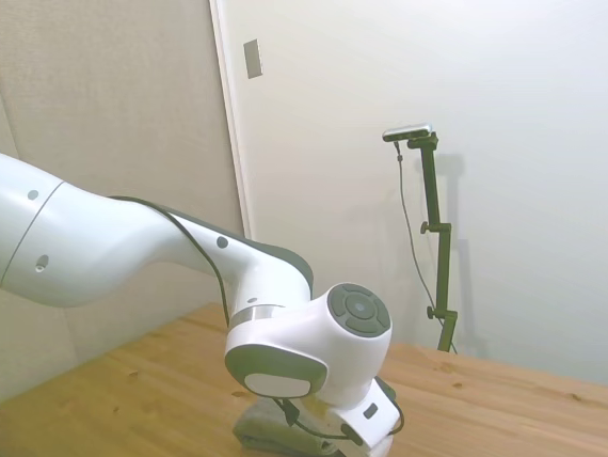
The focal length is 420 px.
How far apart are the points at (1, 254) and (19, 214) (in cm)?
3.5
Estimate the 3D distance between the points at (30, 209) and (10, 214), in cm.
1.4
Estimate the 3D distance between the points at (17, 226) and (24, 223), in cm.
0.5
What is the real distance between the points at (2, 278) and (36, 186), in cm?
8.0
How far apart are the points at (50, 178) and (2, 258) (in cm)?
7.9
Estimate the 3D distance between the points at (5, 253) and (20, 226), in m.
0.024
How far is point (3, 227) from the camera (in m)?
0.326
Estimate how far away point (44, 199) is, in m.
0.344
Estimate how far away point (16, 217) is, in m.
0.330
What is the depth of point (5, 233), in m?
0.327
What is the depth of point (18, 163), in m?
0.355
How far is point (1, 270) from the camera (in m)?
0.338
